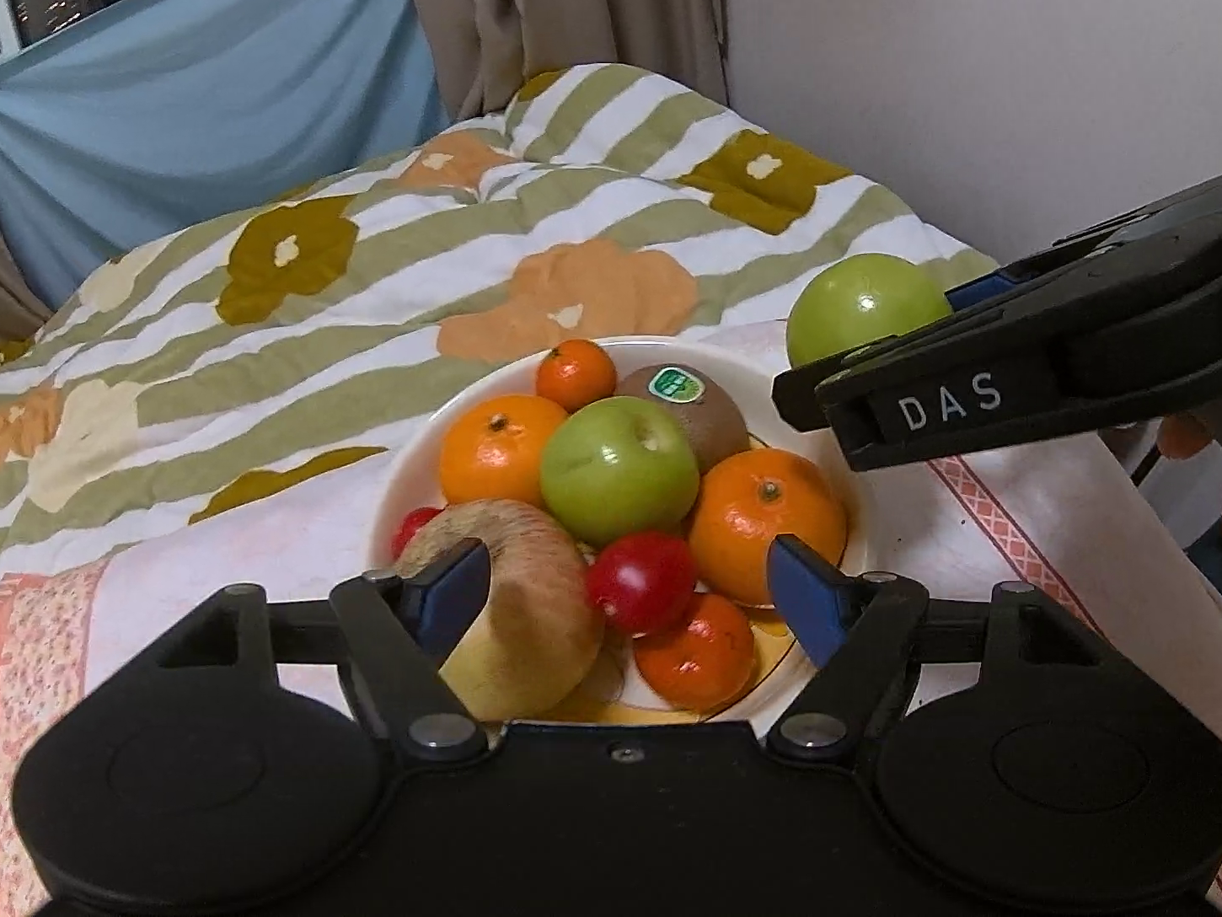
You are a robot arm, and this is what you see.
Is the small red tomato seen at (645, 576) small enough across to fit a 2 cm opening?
no

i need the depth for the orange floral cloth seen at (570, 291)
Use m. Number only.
0.693

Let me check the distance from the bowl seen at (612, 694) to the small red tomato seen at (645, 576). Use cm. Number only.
5.9

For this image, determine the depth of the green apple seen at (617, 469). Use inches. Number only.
7.9

